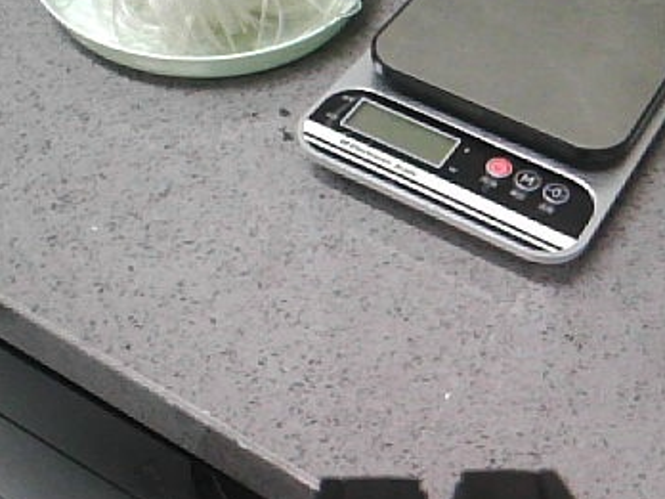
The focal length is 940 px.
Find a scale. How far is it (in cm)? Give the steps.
Location: (503, 109)
Edge pixels: (398, 13), (640, 160)
Size in pixels = sqrt((640 - 398)^2 + (160 - 13)^2) = 283 px
Physical size: about 14.1 cm
Depth = focal length * physical size / size in pixels = 940 * 14.1 / 283 = 46.8 cm
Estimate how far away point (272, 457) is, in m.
0.358
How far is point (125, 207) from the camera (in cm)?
43.1
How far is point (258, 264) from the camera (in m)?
0.415
